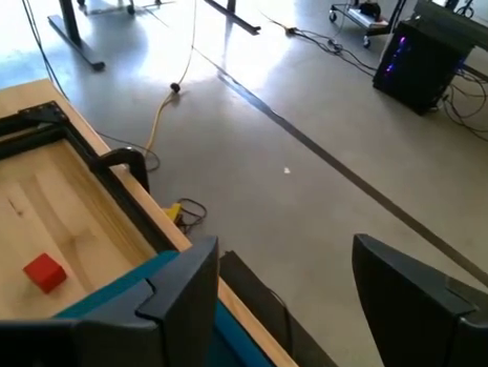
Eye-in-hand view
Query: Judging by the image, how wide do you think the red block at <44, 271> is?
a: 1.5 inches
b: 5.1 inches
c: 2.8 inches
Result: a
